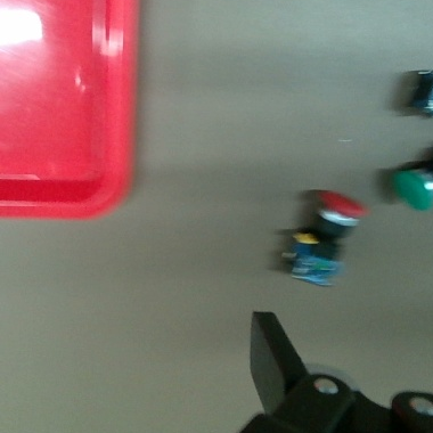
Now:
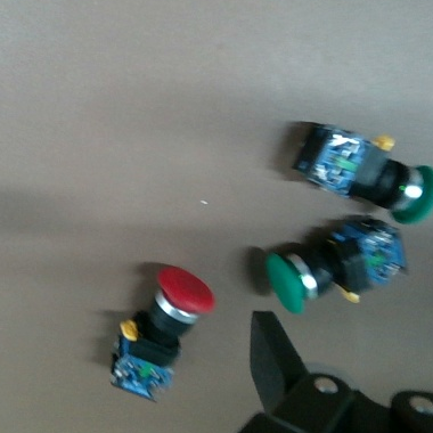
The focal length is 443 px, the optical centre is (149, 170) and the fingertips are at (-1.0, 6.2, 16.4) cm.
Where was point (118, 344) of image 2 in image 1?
[290, 254]
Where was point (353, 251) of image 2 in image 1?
out of view
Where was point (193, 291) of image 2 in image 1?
[348, 204]
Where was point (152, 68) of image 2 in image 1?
[301, 47]
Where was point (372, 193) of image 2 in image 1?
out of view
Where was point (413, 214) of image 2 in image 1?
out of view
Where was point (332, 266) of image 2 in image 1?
out of view
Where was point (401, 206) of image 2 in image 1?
out of view
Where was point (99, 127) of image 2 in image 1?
[267, 96]
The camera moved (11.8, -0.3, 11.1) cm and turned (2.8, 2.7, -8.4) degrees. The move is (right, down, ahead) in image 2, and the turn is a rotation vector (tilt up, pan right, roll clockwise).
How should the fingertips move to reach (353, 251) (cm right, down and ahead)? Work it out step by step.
Same point in image 1: out of view, so can't triangulate
Depth by eye ~ 26.7 cm
Right of the camera = (x - centre x) * depth / focal length = (353 - 149) * 26.7 / 443 = 12.3 cm
Down from the camera = (y - centre y) * depth / focal length = (251 - 170) * 26.7 / 443 = 4.9 cm
From the fingertips = (right, down, depth) - fingertips = (12.3, 4.9, 26.7) - (-1.0, 6.2, 16.4) = (13.3, -1.3, 10.3) cm
Is that point where the fingertips would close? no
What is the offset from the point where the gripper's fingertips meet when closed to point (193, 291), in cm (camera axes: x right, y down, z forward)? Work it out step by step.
Same point in image 1: (348, 204)
Lens distortion: small
Corrected for the turn = (348, 204) rotated by (-2.8, -2.7, 8.4) degrees = (316, 252)
Disparity in x = 316 - 193 = 123 px
Pixels from centre = 316 - 149 = 167 px
Depth = (focal length * move right - pixels from centre * move ahead) / disparity = (443 * 11.8 - 167 * 11.1) / 123 = (5227.4 - 1853.7) / 123 = 3373.7 / 123 = 27.4 cm
Right of the camera = (x - centre x) * depth / focal length = (193 - 149) * 27.4 / 443 = 2.7 cm
Down from the camera = (y - centre y) * depth / focal length = (291 - 170) * 27.4 / 443 = 7.5 cm
From the fingertips = (right, down, depth) - fingertips = (2.7, 7.5, 27.4) - (-1.0, 6.2, 16.4) = (3.7, 1.3, 11.0) cm
Is that point where the fingertips would close? no
